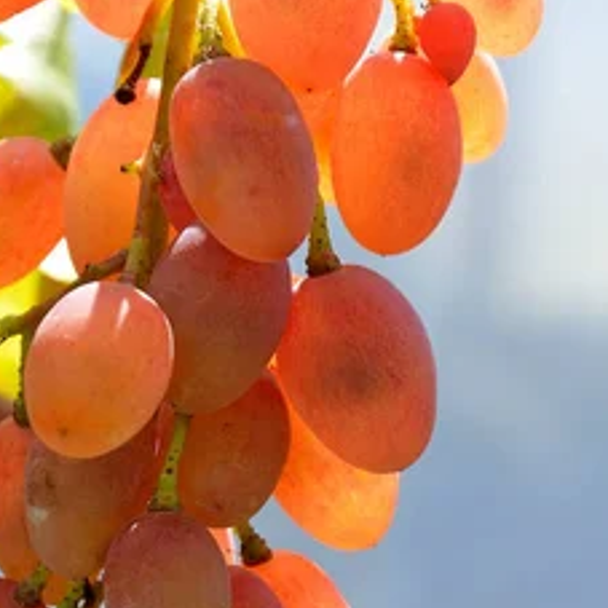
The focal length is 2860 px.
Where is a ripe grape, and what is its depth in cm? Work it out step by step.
Pixel: (360, 370)
Edge pixels: (325, 274), (397, 472)
Apparent size = sqrt((397 - 325)**2 + (472 - 274)**2) = 211 px
Real size ~ 2.7 cm
Depth = focal length * real size / apparent size = 2860 * 2.7 / 211 = 36.6 cm
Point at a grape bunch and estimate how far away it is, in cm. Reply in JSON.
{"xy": [188, 338], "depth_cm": 35.0}
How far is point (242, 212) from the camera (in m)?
0.344
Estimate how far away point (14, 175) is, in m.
0.403
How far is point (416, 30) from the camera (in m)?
0.377
